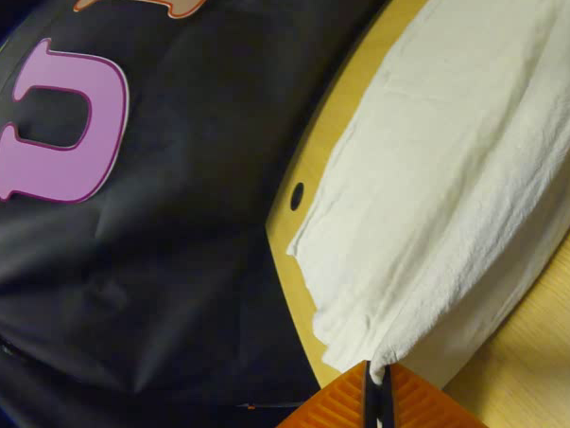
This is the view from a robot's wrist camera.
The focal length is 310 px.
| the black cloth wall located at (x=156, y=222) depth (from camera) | 0.526 m |
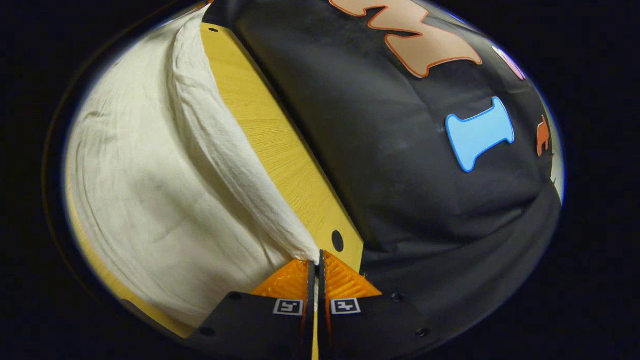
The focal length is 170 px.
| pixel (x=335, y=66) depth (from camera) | 0.292 m |
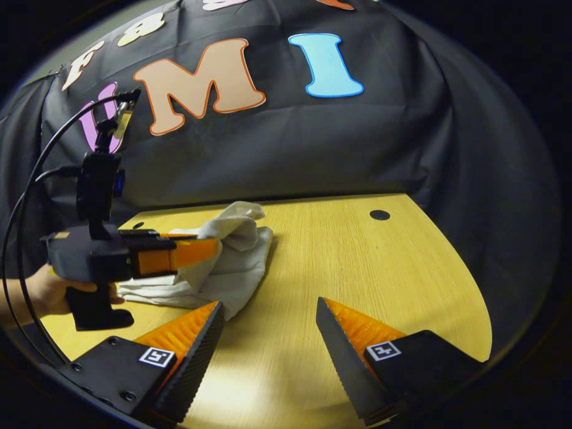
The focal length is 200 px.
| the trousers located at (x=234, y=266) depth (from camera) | 0.335 m |
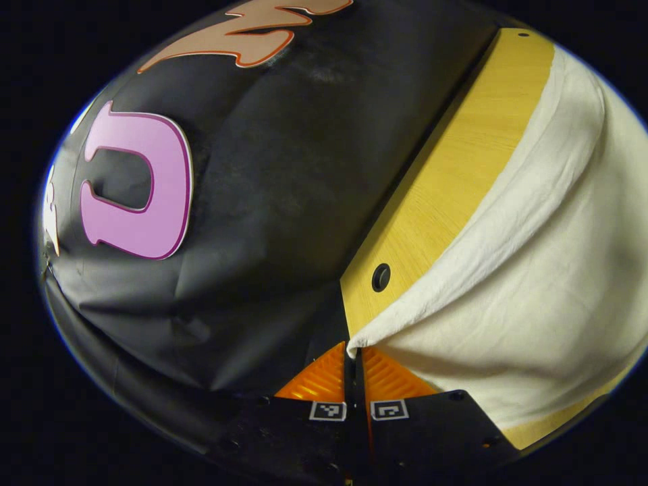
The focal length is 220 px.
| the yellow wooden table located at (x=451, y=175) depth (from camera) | 0.265 m |
